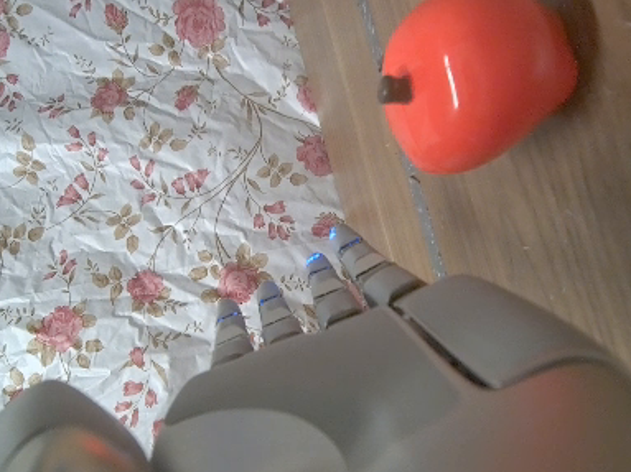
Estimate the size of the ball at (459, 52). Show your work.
Actual size ≈ 5.0 cm
Opposite edges: (424, 0), (519, 141)
Size in the image = sqrt((519 - 424)^2 + (141 - 0)^2) = 170 px
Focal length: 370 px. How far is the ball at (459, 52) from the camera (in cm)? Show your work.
Distance from the camera = focal length * actual size / size in the image = 370 * 5.0 / 170 = 10.9 cm
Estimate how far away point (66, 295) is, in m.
0.50
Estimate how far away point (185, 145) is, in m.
0.54
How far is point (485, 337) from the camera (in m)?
0.06
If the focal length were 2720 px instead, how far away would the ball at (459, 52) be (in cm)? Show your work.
Distance from the camera = focal length * actual size / size in the image = 2720 * 5.0 / 170 = 80.0 cm
